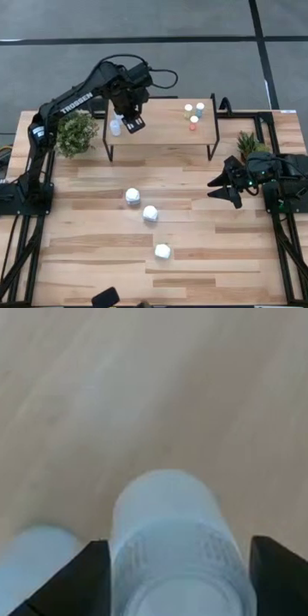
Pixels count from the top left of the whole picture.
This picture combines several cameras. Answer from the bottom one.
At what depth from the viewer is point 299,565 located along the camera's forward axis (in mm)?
92

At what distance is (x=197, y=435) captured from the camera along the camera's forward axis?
306 mm

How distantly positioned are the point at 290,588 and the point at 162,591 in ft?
0.08

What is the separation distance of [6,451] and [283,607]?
25.6cm

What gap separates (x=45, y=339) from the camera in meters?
0.30

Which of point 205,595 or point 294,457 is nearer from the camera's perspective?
point 205,595

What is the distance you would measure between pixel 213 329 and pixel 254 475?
3.65 inches

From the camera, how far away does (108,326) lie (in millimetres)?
298

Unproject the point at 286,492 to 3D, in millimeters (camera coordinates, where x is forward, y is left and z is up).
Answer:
(311, -83, -19)

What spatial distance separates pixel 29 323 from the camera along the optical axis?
297 millimetres

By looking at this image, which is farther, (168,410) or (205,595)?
(168,410)

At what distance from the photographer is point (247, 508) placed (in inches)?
12.30

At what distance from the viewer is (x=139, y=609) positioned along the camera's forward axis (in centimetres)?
9.3

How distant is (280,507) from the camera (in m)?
0.31

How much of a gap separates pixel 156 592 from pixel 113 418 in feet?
0.72

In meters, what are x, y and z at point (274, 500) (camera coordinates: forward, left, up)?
(0.312, -0.075, -0.025)

